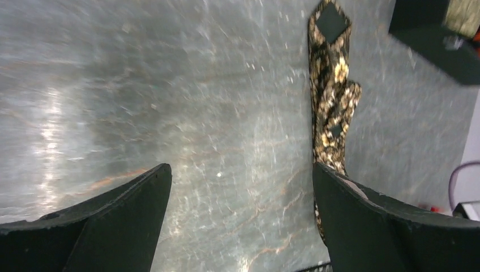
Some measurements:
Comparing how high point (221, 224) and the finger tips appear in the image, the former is lower.
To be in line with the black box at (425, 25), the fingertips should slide 27.3 centimetres right.
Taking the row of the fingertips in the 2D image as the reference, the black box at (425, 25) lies above it.
